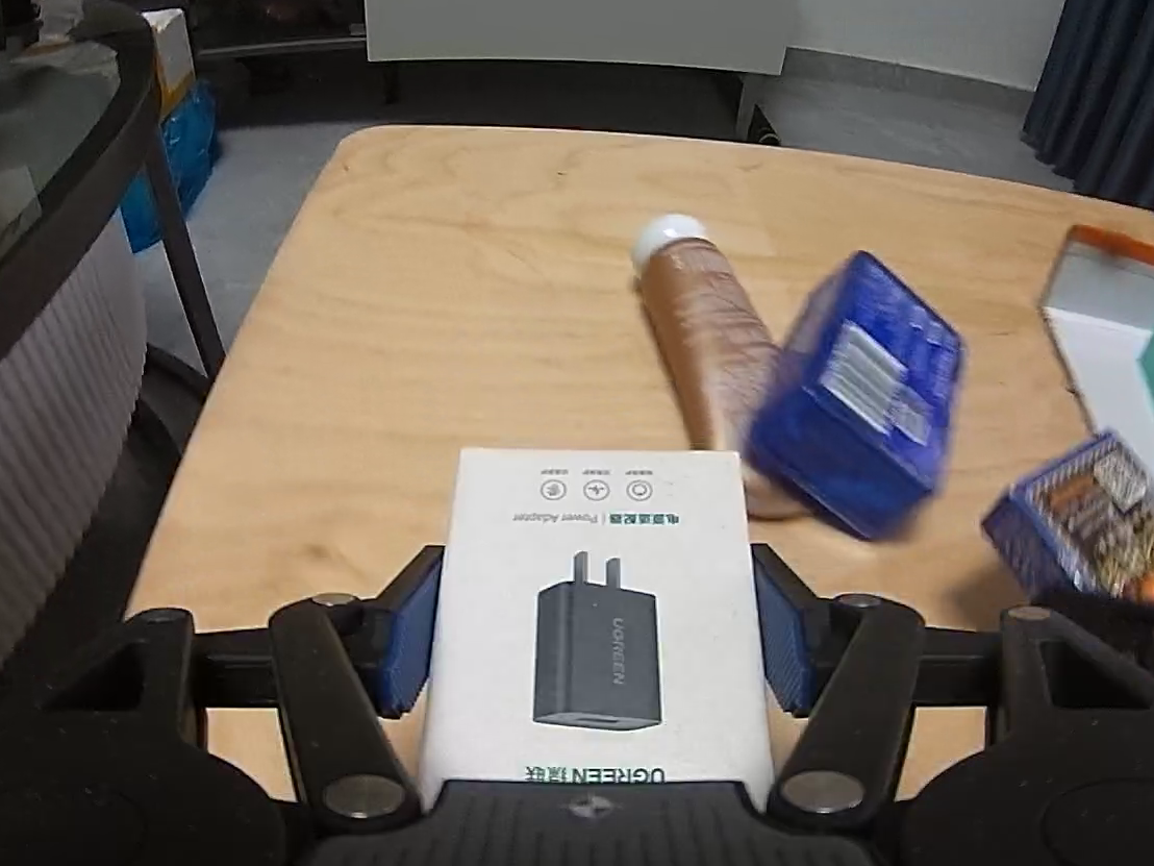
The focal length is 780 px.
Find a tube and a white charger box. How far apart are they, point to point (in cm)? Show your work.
Tube: at (718, 349), depth ~ 26.6 cm
White charger box: at (597, 641), depth ~ 12.5 cm
Difference in the image plane ~ 6.9 cm
Depth difference = 26.6 - 12.5 = 14.1 cm
Total distance = sqrt(difference in the image plane**2 + depth difference**2) = sqrt(6.9**2 + 14.1**2) = 15.7 cm
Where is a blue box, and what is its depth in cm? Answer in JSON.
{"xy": [851, 424], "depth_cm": 22.0}
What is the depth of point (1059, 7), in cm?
138.7
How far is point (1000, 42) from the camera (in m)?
1.473
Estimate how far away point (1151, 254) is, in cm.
31.3
